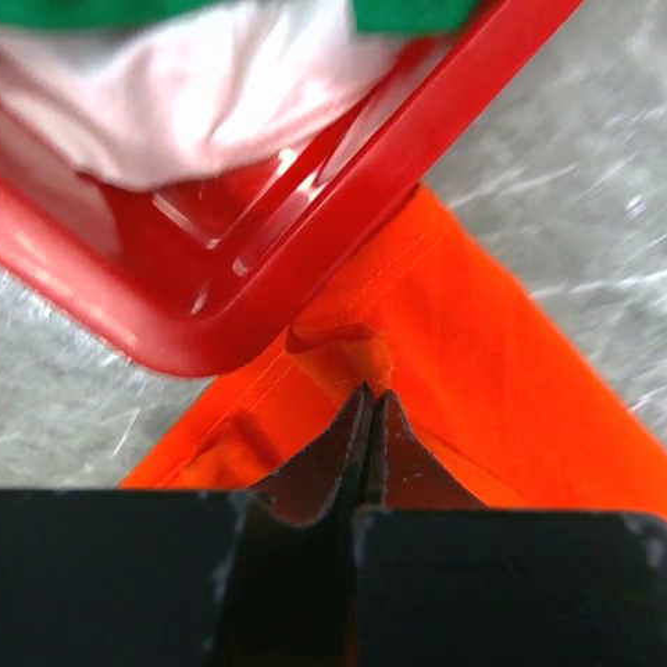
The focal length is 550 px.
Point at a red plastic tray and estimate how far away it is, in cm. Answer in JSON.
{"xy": [181, 257], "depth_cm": 16.2}
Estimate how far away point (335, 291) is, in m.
0.196
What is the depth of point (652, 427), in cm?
25.1
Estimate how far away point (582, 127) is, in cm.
20.7
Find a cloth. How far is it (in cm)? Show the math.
Position in the image: (193, 96)
Endpoints: (13, 113), (382, 75)
Size in pixels = sqrt((382 - 13)^2 + (113 - 75)^2) = 371 px
Physical size: about 10.2 cm
Distance = focal length * physical size / size in pixels = 550 * 10.2 / 371 = 15.1 cm
